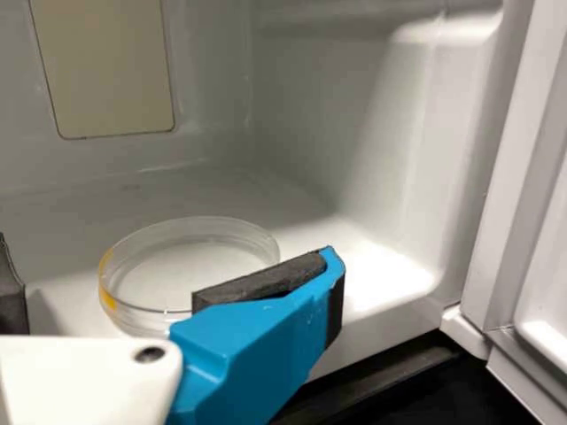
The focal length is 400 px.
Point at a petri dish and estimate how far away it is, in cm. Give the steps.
Pixel: (151, 272)
Endpoints: (106, 313), (243, 221)
Span in the image = sqrt((243 - 106)^2 + (313 - 221)^2) = 165 px
Real span: about 10.1 cm
Distance = focal length * real span / span in the image = 400 * 10.1 / 165 = 24.5 cm
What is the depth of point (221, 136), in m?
0.44
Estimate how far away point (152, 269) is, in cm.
23.9
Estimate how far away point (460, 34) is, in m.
0.19
